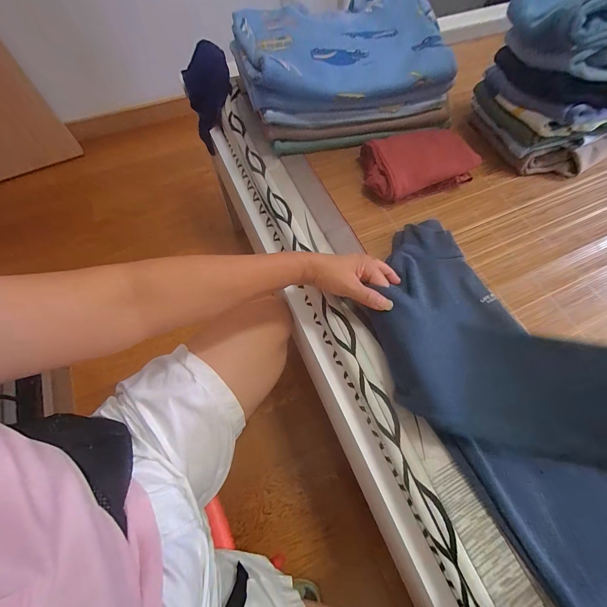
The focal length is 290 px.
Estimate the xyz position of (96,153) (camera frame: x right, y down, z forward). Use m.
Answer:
(-0.779, -0.564, 1.103)

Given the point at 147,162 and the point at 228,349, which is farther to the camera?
the point at 147,162

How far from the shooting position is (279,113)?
489mm

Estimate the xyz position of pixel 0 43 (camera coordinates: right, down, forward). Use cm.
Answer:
(-84.2, -72.1, 82.1)

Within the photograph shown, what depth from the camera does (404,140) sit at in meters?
0.52

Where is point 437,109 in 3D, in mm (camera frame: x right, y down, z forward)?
(249, -360, 544)

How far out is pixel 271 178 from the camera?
1.749 ft

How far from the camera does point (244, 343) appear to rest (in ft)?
1.49

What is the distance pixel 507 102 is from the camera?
52.0cm

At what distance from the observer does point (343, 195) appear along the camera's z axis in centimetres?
51.5

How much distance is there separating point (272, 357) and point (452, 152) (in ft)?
1.49

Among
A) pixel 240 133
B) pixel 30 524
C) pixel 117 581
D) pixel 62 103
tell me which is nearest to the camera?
pixel 30 524

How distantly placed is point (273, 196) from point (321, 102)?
176 millimetres

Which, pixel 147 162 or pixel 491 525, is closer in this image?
pixel 491 525

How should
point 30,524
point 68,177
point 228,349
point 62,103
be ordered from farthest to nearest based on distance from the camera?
1. point 68,177
2. point 62,103
3. point 228,349
4. point 30,524

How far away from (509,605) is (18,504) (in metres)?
0.44

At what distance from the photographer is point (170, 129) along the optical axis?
1167mm

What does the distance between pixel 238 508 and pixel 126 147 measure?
1303mm

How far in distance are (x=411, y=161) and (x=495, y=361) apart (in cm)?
34.4

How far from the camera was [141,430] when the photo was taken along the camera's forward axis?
15.51 inches

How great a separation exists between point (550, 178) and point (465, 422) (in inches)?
19.94

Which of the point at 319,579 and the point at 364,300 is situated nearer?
the point at 364,300

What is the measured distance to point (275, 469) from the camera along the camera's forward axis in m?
0.71
